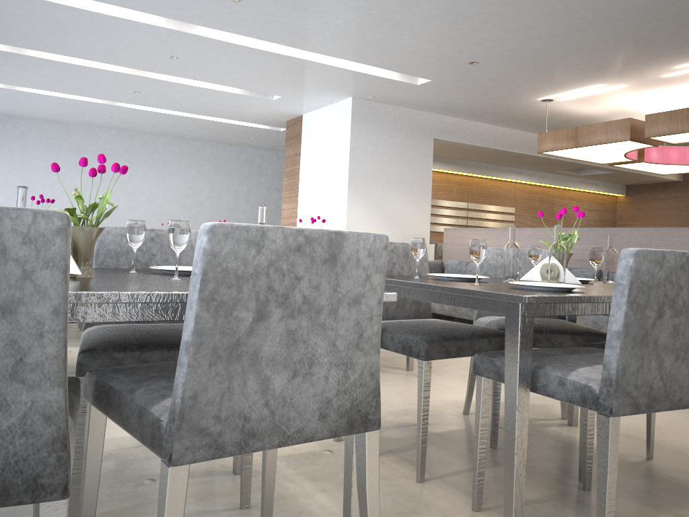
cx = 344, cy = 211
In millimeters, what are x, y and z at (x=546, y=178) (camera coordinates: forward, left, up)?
(10334, -3512, 584)

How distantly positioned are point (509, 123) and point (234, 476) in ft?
23.0

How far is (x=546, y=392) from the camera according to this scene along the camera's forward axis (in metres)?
1.49

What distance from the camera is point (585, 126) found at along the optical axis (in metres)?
6.23

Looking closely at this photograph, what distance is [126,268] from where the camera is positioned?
1.74 meters

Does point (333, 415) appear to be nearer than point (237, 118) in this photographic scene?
Yes

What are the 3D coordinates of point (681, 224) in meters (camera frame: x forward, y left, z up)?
(10.49, -5.95, -0.23)

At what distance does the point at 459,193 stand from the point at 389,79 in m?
3.77

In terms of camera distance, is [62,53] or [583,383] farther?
[62,53]

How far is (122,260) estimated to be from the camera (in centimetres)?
190

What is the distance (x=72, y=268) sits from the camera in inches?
49.5

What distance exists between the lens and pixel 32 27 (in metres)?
5.17

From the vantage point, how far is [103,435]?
125cm

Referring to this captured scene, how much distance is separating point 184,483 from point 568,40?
480 centimetres

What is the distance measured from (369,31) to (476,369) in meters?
3.72

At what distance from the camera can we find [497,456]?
2.15 m

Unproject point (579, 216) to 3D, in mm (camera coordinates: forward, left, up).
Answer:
(2054, -812, -16)

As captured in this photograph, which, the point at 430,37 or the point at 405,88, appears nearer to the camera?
the point at 430,37

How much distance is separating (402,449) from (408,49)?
12.7 ft

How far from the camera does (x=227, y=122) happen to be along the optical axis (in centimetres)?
895

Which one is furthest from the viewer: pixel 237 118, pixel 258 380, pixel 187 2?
pixel 237 118

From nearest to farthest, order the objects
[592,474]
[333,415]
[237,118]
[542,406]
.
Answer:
1. [333,415]
2. [592,474]
3. [542,406]
4. [237,118]

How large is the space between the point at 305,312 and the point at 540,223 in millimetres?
10095
